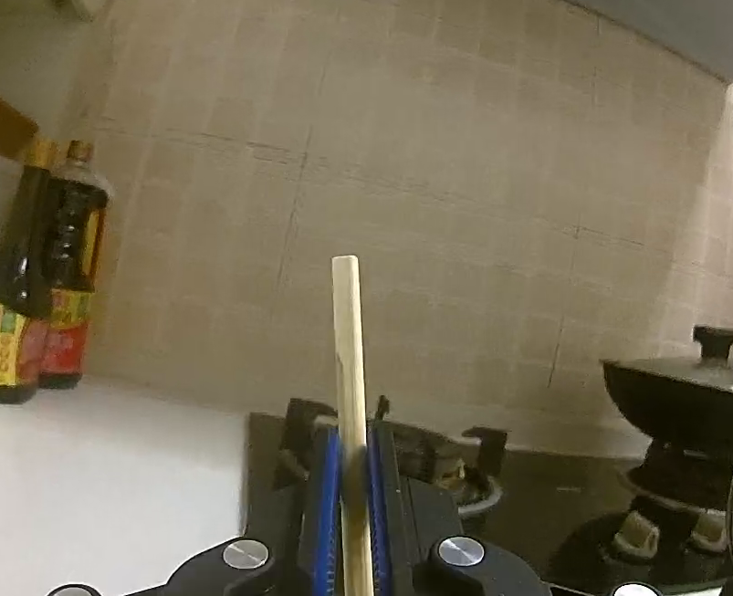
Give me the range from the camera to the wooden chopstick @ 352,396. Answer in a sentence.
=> The z-distance from the camera to the wooden chopstick @ 352,396 is 0.135 meters.
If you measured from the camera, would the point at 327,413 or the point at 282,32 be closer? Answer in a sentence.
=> Comparing the point at 327,413 with the point at 282,32, the nearer to the camera is the point at 327,413.
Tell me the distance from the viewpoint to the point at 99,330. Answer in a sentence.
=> The range from the camera to the point at 99,330 is 0.719 meters.
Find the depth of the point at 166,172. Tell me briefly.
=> The scene depth at the point at 166,172 is 0.734 meters.
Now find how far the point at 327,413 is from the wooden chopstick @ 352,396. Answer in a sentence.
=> The 3D distance between the wooden chopstick @ 352,396 and the point at 327,413 comes to 0.410 meters.
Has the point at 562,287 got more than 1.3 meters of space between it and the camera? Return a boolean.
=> false
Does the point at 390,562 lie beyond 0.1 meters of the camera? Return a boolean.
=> false
